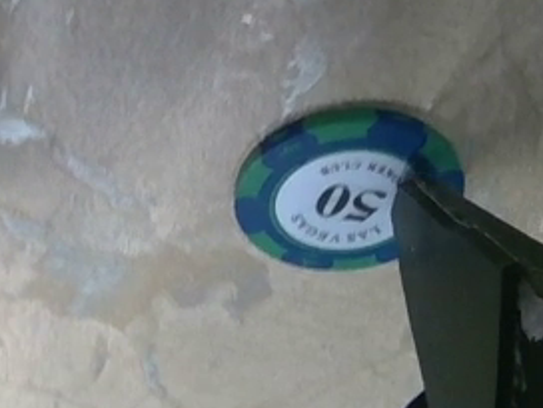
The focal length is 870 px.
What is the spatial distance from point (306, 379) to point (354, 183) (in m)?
0.07

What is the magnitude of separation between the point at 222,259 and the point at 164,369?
0.04 m

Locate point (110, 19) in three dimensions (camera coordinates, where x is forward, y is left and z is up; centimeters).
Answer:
(12.5, 2.4, 2.7)

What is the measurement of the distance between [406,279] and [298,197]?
23 mm

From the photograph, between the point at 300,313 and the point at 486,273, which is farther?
the point at 300,313

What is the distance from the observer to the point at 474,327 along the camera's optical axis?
4.61 inches

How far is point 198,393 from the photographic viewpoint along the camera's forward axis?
0.21 m

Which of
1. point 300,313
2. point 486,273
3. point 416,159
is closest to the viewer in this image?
point 486,273

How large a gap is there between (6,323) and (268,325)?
56 mm

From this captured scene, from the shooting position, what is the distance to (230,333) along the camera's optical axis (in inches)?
7.51

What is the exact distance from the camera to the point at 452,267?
4.92 inches

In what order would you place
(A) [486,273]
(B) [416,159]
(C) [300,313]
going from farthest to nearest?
(C) [300,313] > (B) [416,159] > (A) [486,273]

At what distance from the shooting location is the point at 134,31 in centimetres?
12.7

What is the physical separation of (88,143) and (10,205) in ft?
0.07

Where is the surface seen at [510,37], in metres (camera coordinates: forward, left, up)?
(0.134, -0.036, 0.025)

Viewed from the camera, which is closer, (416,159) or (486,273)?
(486,273)

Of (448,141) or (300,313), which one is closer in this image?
(448,141)

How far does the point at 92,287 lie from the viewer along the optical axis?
0.576 feet

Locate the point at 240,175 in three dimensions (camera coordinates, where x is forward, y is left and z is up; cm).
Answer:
(15.2, 0.6, 0.5)

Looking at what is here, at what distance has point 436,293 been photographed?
0.435 ft

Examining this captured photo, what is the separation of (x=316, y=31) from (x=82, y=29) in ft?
0.12

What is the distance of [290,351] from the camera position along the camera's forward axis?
0.20 metres

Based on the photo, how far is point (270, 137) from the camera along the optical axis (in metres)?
0.14
